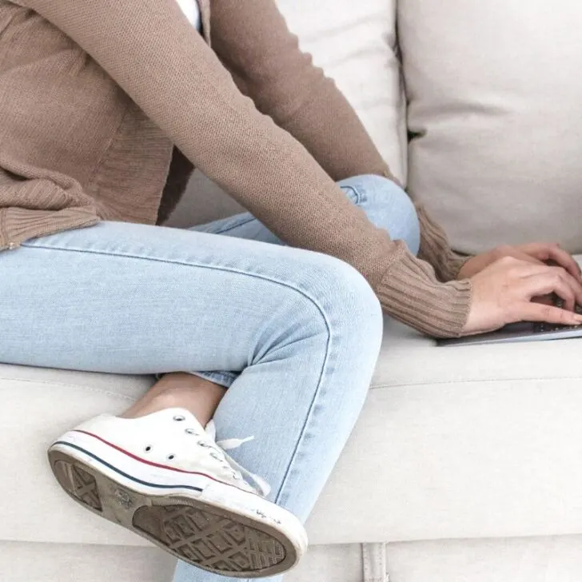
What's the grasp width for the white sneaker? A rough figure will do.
0.11 m
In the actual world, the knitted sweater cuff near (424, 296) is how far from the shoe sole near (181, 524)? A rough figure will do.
0.41 m
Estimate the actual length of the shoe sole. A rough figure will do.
0.23 m
